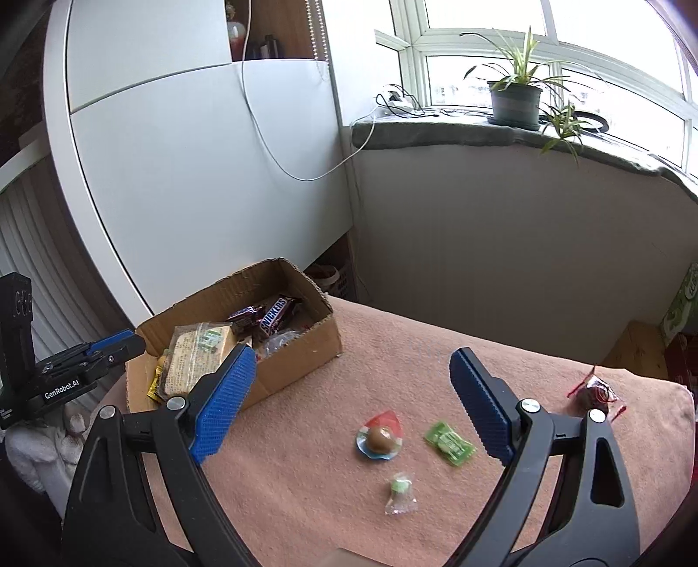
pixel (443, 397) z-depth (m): 0.24
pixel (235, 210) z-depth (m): 0.47
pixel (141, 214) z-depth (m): 0.31
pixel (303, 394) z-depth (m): 0.26
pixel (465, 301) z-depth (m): 0.77
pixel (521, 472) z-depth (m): 0.04
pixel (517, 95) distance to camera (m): 0.43
